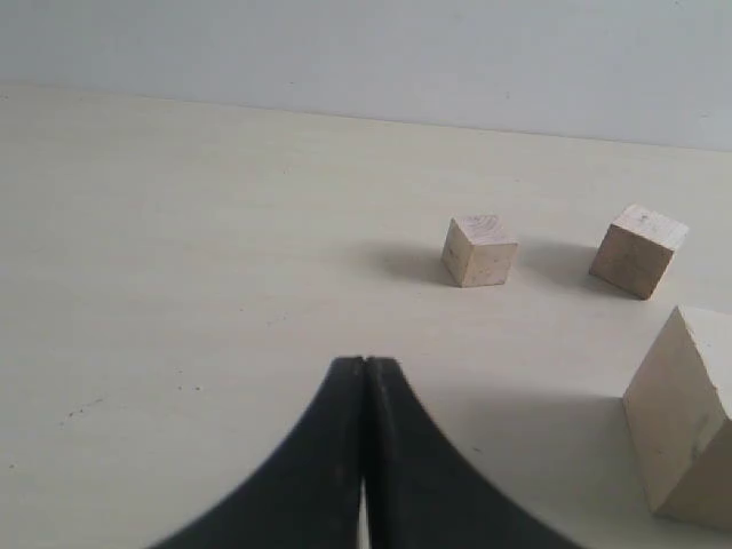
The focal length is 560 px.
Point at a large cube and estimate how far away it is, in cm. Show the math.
Pixel: (685, 418)
Endpoints: (677, 307), (677, 519)
Size in pixels = 519 - 307 = 212 px
True size ≈ 10.9 cm
Distance from the camera = focal length × true size / size in pixels = 560 × 10.9 / 212 = 28.8 cm
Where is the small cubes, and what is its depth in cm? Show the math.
Pixel: (479, 252)
Endpoints: (443, 251), (516, 251)
Size in pixels = 516 - 443 = 73 px
True size ≈ 5.7 cm
Distance from the camera = focal length × true size / size in pixels = 560 × 5.7 / 73 = 43.7 cm
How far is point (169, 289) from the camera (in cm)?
38.7
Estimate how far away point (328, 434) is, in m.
0.085
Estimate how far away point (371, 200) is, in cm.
51.8
